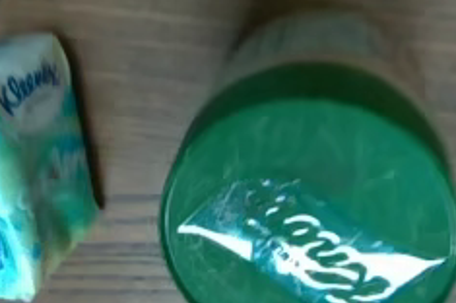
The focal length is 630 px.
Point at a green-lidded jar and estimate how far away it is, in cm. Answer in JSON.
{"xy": [313, 228], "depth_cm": 12.6}
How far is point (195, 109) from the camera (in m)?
0.220
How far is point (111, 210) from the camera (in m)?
0.240
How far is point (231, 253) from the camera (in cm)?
13.3
